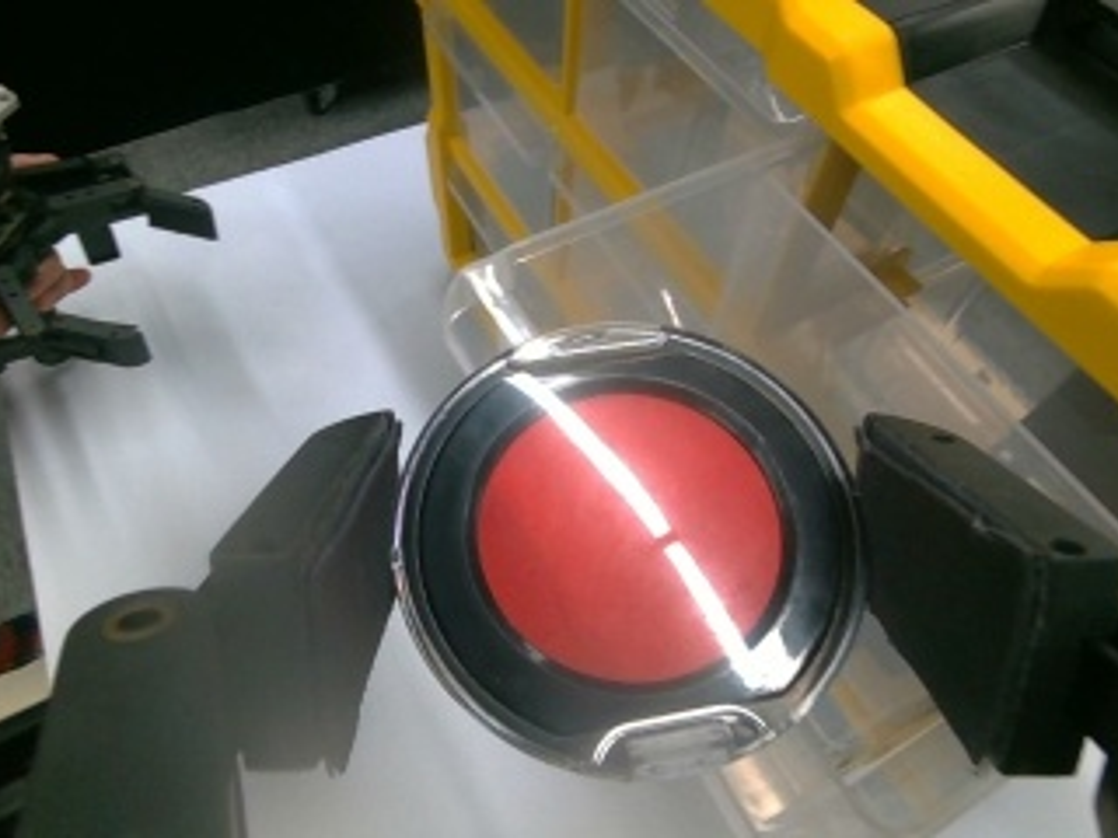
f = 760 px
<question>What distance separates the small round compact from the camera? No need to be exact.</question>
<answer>10 cm</answer>
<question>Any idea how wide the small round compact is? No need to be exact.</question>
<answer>6 cm</answer>
